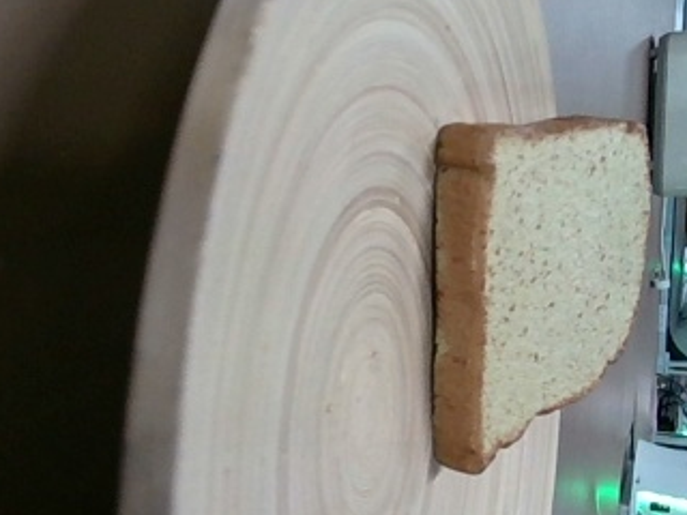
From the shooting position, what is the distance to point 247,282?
0.484ft

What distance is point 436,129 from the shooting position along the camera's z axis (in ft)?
0.852

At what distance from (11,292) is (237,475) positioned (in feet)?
0.174

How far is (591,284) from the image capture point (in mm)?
327

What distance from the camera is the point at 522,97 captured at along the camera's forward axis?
306 millimetres

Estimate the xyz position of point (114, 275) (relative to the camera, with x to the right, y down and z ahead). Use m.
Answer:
(-0.042, 0.003, 0.151)

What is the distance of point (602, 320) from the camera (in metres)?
0.341

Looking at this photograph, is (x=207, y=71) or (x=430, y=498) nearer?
(x=207, y=71)

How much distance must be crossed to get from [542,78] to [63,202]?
0.217m

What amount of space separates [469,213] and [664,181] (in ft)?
3.751

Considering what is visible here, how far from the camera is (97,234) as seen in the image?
146 mm

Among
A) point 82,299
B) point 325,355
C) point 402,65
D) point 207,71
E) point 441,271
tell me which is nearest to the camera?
point 207,71

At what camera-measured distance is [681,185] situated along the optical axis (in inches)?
51.30

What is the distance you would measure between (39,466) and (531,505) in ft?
0.868

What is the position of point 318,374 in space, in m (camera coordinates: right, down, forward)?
(-0.006, 0.028, 0.198)

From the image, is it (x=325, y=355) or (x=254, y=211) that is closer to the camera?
(x=254, y=211)

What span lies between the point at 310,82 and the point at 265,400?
2.53 inches

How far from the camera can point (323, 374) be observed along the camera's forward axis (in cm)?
19.9

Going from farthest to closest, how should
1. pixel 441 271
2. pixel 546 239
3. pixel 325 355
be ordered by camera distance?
pixel 546 239, pixel 441 271, pixel 325 355

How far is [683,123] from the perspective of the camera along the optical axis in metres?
1.284

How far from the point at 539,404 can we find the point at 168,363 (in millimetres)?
230

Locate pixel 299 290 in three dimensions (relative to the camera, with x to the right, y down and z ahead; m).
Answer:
(-0.010, 0.007, 0.181)

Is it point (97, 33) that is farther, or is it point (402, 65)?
point (402, 65)
